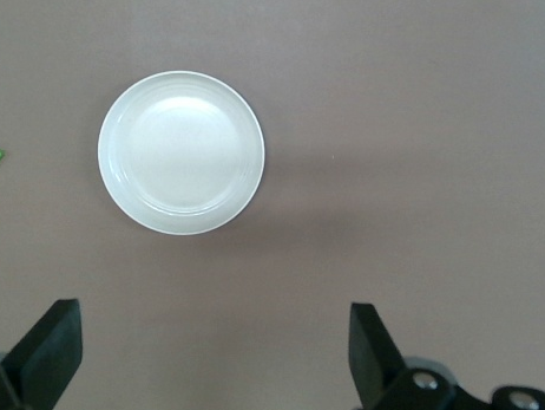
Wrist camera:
Find the true width of the beige plate. Use m. Answer: 0.20
Estimate the distance from the camera to the beige plate. Use m. Answer: 0.56
